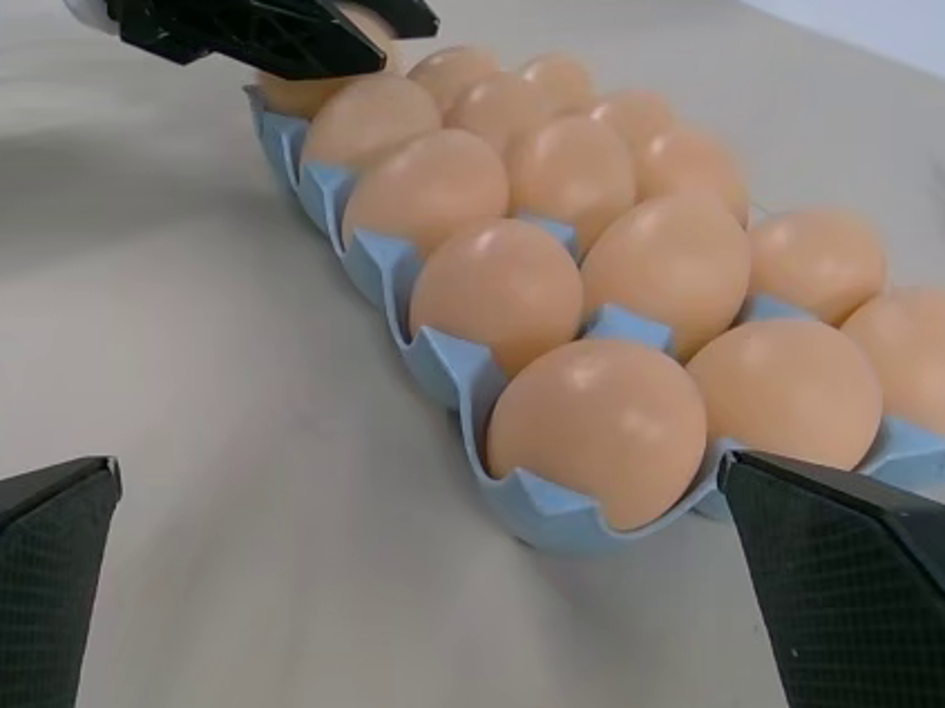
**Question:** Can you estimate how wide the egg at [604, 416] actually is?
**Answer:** around 4.0 cm

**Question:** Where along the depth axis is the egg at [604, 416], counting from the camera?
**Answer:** around 16.9 cm

